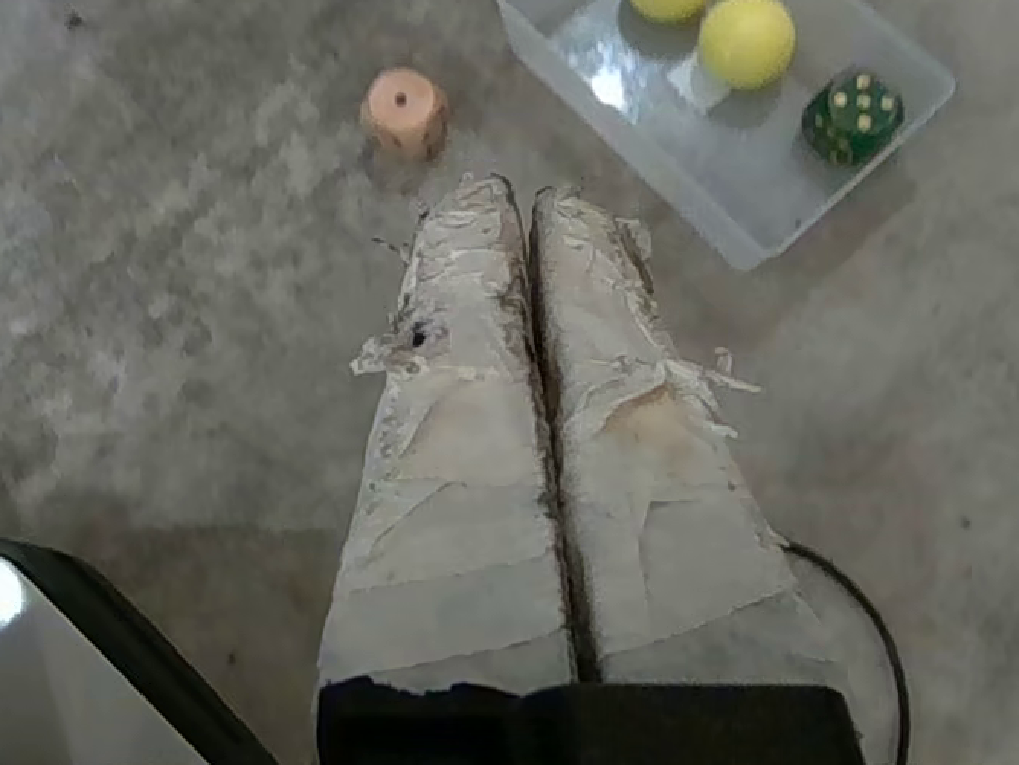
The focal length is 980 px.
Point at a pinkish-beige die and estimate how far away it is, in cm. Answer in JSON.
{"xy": [405, 112], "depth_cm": 69.1}
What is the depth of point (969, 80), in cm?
72.1
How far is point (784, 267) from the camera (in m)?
0.690
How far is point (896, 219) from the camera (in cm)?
69.5
